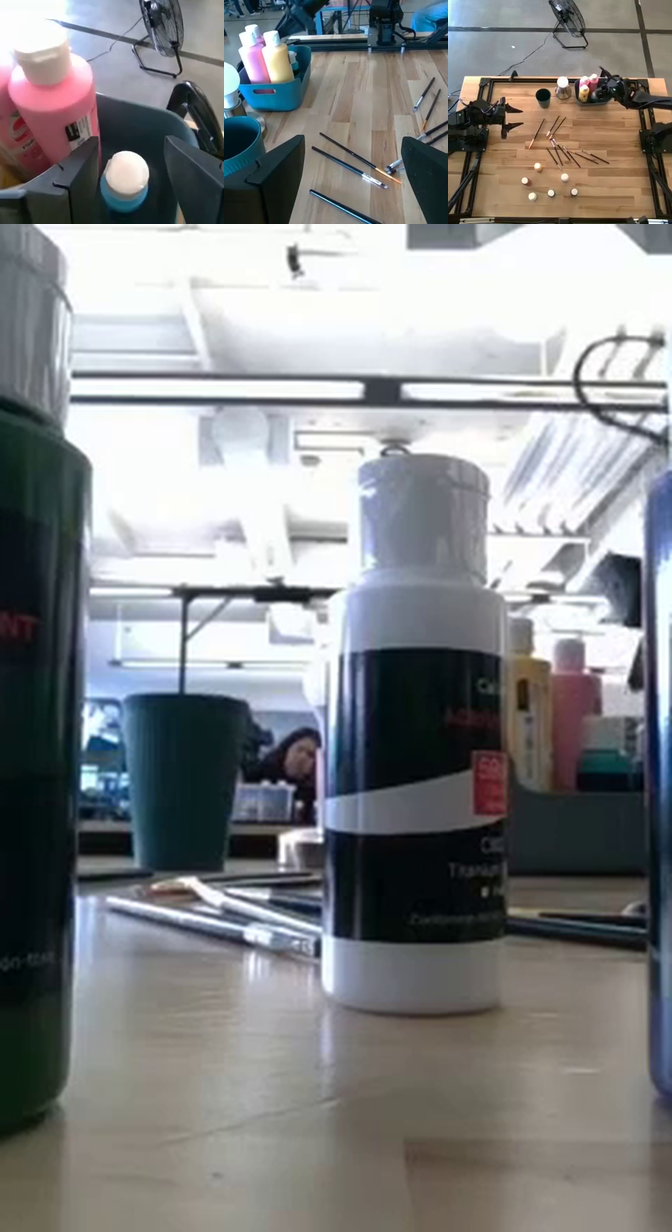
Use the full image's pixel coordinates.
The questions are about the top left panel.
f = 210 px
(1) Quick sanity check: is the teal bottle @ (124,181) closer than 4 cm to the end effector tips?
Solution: yes
